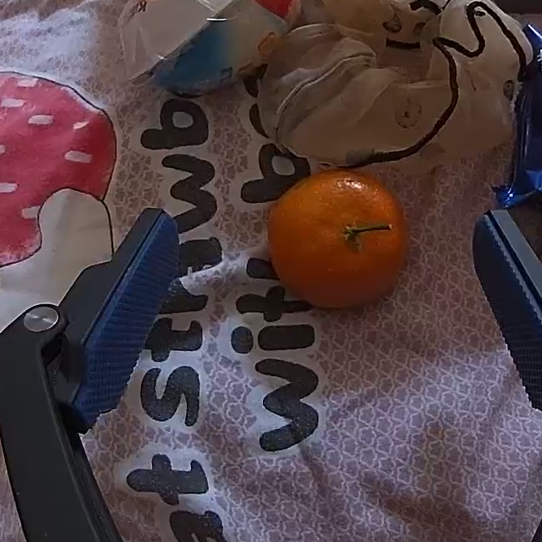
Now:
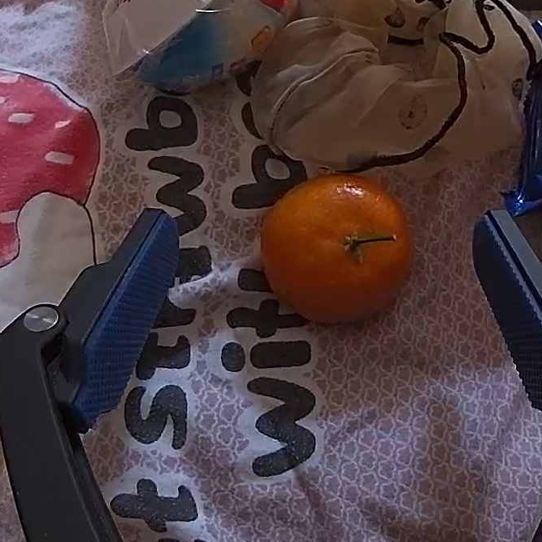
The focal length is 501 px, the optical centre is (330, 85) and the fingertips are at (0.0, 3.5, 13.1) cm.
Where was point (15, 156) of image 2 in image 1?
[35, 156]
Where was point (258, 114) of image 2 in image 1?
[264, 114]
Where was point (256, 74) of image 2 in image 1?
[263, 77]
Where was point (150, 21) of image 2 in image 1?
[163, 29]
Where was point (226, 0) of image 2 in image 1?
[234, 9]
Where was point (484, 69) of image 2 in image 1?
[475, 71]
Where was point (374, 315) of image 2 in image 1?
[373, 302]
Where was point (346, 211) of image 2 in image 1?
[345, 203]
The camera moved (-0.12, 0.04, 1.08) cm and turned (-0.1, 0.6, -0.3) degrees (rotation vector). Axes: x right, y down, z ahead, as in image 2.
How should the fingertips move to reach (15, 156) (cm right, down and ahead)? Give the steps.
Same point in image 1: (35, 156)
Lens distortion: too large to triangulate
Estimated depth ≈ 13.3 cm
Right of the camera ≈ -9.8 cm
Down from the camera ≈ 2.2 cm
From the fingertips = (right, down, depth) - fingertips = (-9.8, 2.2, 13.3) - (0.0, 3.5, 13.1) = (-9.8, -1.3, 0.2) cm
Would closing now pinch that exact spot? no
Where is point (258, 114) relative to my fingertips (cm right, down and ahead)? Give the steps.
Same point in image 1: (264, 114)
Lens distortion: small
With the camera's turn undone = (264, 114) rotated by (0.1, -0.6, 0.3) degrees = (259, 113)
Disparity in x = 259 - 258 = 1 px, too small to triangulate
Estimated depth ≈ 14.6 cm
Right of the camera = (x - centre x) * depth / focal length = (258 - 330) * 14.6 / 501 = -2.1 cm
Down from the camera = (y - centre y) * depth / focal length = (114 - 85) * 14.6 / 501 = 0.8 cm
From the fingertips = (right, down, depth) - fingertips = (-2.1, 0.8, 14.6) - (0.0, 3.5, 13.1) = (-2.1, -2.7, 1.5) cm
Would closing now pinch that exact spot? no
